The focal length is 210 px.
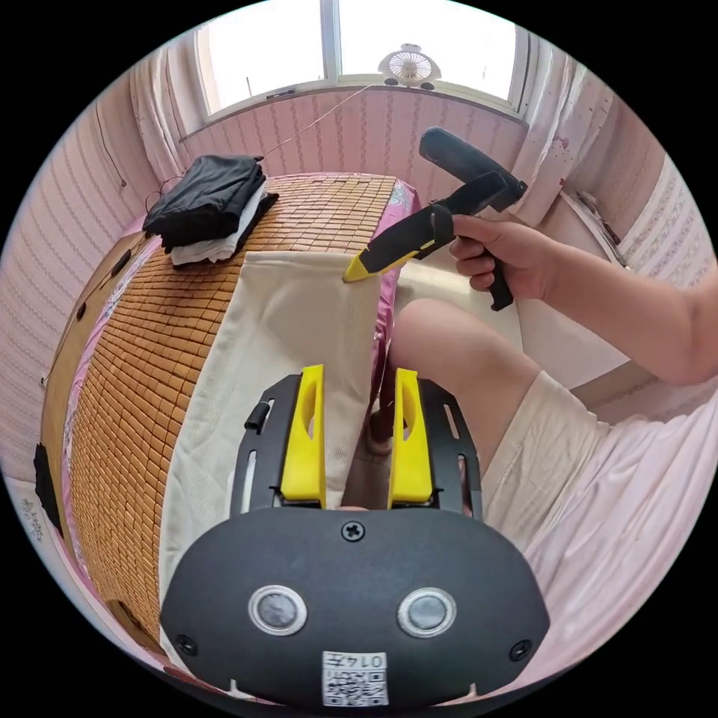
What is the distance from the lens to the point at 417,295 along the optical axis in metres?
1.105

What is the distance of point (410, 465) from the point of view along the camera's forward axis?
69mm

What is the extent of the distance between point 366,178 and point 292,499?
880mm

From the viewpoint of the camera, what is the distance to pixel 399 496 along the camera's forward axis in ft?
0.198

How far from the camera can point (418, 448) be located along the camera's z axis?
75 millimetres

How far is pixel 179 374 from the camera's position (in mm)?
313

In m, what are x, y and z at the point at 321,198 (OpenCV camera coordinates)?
(-0.125, -0.512, 0.519)

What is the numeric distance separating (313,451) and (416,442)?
39mm

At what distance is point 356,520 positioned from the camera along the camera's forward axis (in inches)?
1.89

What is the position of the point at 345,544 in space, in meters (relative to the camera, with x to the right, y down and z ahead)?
(-0.004, 0.046, 0.042)

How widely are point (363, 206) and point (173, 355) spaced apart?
60.4 cm

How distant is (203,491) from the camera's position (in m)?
0.204

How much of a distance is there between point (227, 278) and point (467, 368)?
1.652ft

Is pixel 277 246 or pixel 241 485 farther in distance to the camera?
pixel 277 246

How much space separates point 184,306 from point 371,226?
1.604 feet

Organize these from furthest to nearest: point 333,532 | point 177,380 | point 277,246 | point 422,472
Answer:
point 277,246 > point 177,380 > point 422,472 > point 333,532

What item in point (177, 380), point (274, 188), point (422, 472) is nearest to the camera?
point (422, 472)

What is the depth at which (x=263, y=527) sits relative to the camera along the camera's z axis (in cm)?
4.4

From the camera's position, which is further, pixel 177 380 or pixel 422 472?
pixel 177 380

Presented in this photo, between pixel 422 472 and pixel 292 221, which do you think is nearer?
pixel 422 472

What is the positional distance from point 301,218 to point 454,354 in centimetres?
53.0

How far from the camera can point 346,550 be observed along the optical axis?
41 mm

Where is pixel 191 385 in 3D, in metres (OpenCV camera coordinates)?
(-0.309, 0.036, 0.305)
